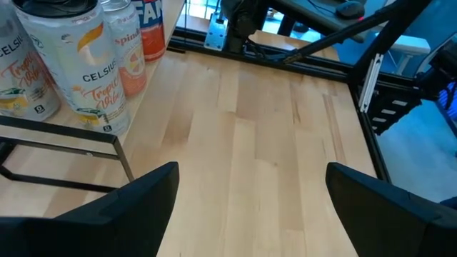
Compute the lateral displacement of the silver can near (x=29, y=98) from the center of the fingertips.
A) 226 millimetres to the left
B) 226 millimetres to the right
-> A
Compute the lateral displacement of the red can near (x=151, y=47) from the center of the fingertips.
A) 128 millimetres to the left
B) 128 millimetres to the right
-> A
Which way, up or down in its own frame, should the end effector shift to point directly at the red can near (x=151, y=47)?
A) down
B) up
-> B
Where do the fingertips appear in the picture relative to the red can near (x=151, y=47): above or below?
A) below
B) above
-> A
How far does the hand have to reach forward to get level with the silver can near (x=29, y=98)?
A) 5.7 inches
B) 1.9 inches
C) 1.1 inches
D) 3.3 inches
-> A
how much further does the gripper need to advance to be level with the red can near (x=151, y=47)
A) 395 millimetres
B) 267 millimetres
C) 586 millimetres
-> B
